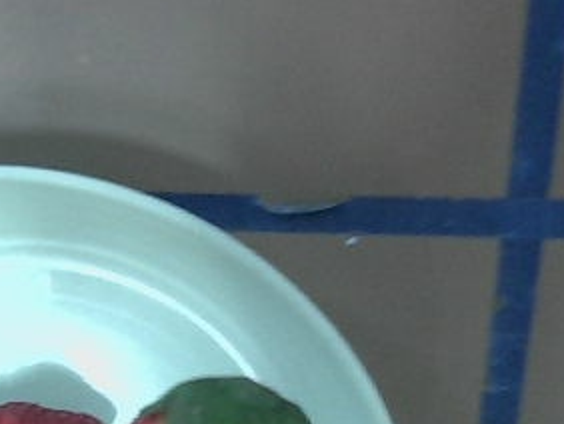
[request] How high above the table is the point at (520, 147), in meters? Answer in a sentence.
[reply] Its height is 0.000 m.
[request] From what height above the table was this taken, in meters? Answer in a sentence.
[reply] The camera is at 0.221 m.
